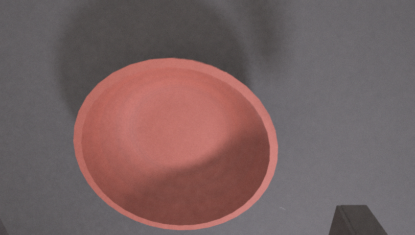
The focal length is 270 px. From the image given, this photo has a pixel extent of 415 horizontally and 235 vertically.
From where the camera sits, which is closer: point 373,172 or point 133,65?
point 133,65

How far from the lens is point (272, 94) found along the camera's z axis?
12.1 centimetres

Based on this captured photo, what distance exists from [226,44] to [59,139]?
0.09m

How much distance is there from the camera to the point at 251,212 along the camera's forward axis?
153 mm

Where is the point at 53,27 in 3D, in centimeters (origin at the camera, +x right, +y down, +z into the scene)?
(-6.2, -3.6, 11.0)

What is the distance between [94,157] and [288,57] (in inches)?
3.60

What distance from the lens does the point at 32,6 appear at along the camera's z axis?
107 millimetres

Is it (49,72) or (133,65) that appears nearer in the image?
(133,65)

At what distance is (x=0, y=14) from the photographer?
0.11 metres

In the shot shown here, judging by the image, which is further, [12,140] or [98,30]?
[12,140]

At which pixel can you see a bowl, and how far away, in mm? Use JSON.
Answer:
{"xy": [176, 144], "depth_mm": 129}

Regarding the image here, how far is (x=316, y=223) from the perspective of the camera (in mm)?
155

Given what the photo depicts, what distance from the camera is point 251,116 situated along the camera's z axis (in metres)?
0.11

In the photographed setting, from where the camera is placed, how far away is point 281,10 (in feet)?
0.35

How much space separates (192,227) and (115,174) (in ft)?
0.14

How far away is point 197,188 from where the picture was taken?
13.4 centimetres

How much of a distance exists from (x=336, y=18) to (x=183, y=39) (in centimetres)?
6.1

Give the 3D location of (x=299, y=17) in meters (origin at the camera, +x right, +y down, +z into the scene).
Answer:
(0.036, -0.039, 0.106)
